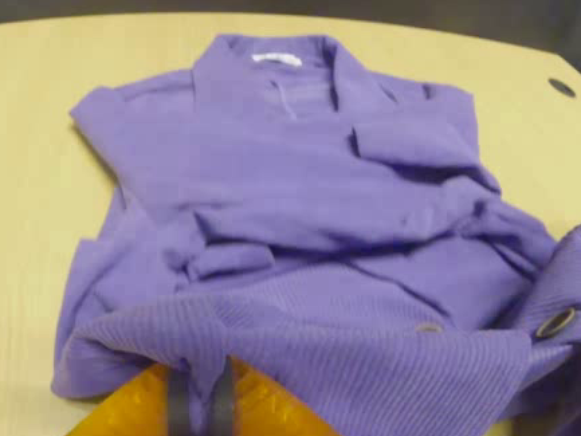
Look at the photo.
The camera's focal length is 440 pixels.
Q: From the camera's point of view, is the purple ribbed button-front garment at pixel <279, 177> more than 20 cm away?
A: yes
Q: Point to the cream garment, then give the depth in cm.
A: not in this picture
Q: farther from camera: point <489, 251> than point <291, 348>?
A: yes
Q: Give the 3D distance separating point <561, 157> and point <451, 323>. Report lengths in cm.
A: 33.1 cm
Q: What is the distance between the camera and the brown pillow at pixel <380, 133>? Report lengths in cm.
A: not found
